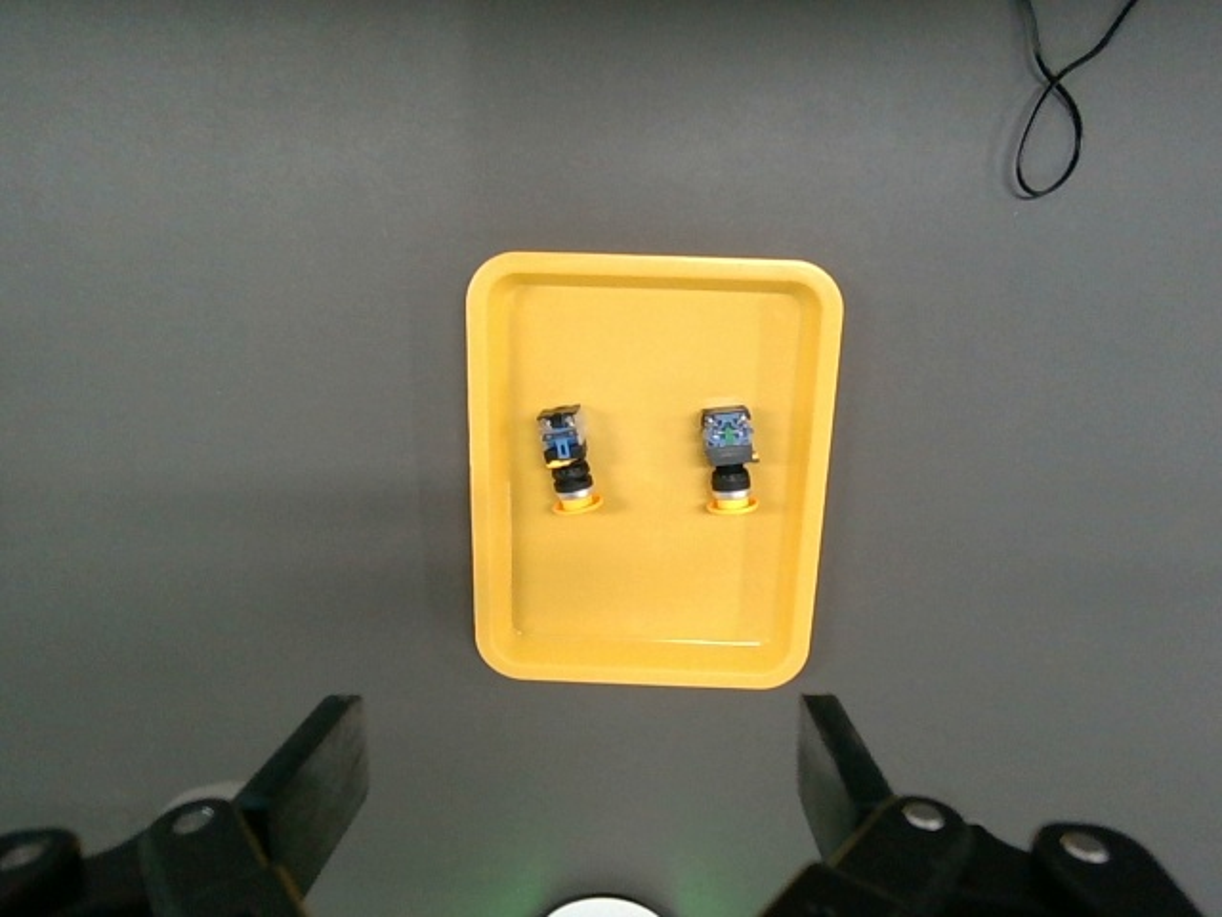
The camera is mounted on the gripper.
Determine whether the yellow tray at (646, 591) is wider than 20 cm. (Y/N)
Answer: Y.
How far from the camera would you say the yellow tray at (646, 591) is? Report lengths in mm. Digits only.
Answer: 603
